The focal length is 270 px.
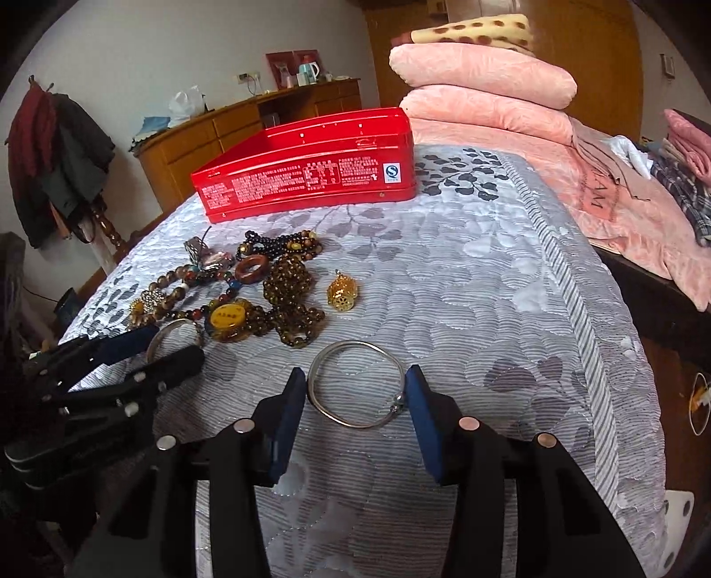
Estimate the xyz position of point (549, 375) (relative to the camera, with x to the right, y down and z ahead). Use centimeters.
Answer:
(9.7, 3.6, 10.8)

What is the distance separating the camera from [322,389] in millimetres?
128

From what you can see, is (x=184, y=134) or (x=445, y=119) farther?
(x=184, y=134)

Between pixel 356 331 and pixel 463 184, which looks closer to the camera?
pixel 356 331

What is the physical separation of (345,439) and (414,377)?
0.133 ft

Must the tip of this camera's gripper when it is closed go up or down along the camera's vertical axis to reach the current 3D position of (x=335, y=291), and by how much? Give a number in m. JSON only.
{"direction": "up", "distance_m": 0.044}

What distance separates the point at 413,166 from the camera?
230mm

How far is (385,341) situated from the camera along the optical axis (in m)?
0.143

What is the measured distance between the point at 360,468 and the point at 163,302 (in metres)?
0.181

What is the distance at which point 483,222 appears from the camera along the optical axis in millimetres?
208

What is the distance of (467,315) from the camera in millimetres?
146

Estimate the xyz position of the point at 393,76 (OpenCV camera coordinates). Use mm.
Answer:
(552, -3248, 2891)

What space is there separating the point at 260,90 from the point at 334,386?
267.6 centimetres

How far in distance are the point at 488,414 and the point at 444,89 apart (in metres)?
0.989

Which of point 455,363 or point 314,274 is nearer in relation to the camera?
point 455,363

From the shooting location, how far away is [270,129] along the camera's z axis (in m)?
0.390

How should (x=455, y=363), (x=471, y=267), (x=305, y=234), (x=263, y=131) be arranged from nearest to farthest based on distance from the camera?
(x=455, y=363)
(x=471, y=267)
(x=305, y=234)
(x=263, y=131)

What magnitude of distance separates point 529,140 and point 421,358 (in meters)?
0.863

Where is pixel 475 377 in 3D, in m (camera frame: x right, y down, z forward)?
(0.057, 0.035, 0.118)

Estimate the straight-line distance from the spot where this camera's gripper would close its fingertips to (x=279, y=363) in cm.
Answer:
4.5

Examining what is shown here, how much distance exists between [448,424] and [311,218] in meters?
0.223

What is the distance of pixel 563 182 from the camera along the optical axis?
0.508 metres

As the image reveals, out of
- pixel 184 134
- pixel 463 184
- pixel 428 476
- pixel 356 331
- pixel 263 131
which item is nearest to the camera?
pixel 428 476

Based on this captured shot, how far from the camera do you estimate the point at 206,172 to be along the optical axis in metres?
0.238

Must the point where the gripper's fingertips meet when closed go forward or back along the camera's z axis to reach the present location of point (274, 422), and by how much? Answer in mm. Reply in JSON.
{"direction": "back", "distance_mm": 51}

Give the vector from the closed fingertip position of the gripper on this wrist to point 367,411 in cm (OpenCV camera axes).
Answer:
(0.4, 1.2, -1.3)

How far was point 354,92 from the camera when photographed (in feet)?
7.240
